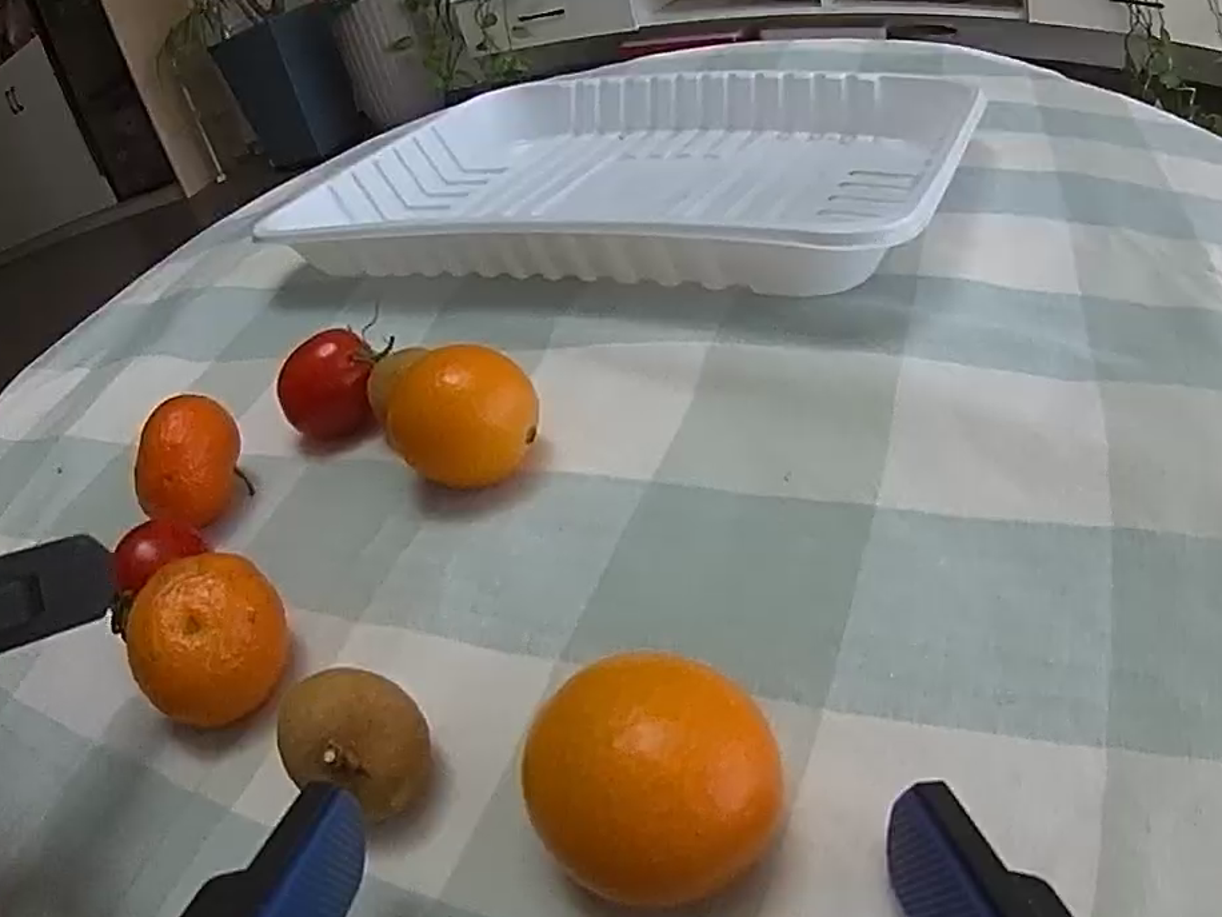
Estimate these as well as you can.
<question>In this image, would the brownish round fruit at <355, 742> be right or left of the orange at <653, 780>?</question>
<answer>Left.</answer>
<question>Would a 80 millimeters gap between the fingers be wide enough for the orange at <653, 780>?</question>
<answer>Yes.</answer>
